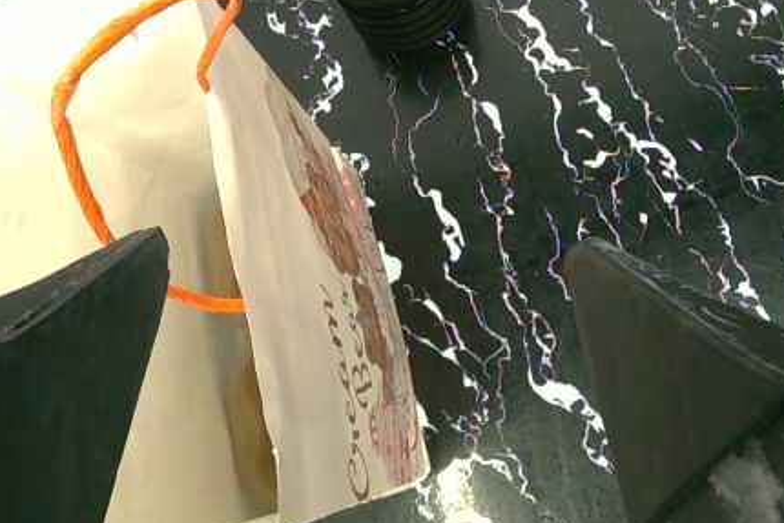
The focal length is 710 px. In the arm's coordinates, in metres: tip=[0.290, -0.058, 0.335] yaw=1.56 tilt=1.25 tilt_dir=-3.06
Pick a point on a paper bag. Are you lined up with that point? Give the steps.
Paper bag: at (172, 152)
Spot straight below the gripper: (505, 373)
Error right in the picture ≈ -0.171 m
Error up in the picture ≈ 0.115 m
Picture right, in the arm's axes = (cos(yaw), sin(yaw)) = (cos(1.56), sin(1.56)) = (0.011, 1.000)
Picture up, in the arm's axes = (-sin(yaw), cos(yaw)) = (-1.000, 0.011)
Move = error right × picture right + error up × picture up = -0.171 × (0.011, 1.000) + 0.115 × (-1.000, 0.011) = (-0.117, -0.170) m
Goal = tip + move = (0.290, -0.058) + (-0.117, -0.170) = (0.173, -0.228) m
Distance to move = √((-0.117)² + (-0.170)²) = 0.206 m
Lined up (within 0.02 m)? 0.206 ≥ 0.02, so no
